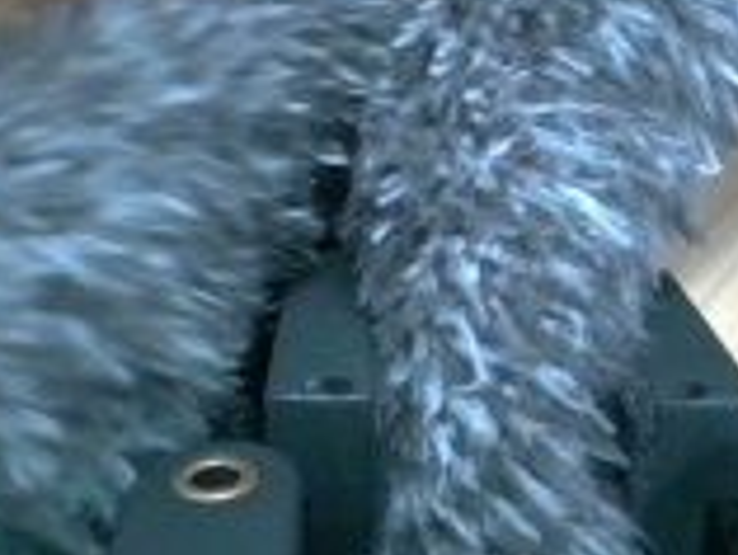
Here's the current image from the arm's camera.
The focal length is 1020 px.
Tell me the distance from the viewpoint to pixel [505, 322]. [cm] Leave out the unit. 8.4
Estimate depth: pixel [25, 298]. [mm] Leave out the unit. 82
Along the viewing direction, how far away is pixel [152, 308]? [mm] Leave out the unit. 89
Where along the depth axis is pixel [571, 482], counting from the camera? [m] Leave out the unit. 0.077
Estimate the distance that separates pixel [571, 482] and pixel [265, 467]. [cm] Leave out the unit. 2.3
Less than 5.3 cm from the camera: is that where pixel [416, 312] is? no
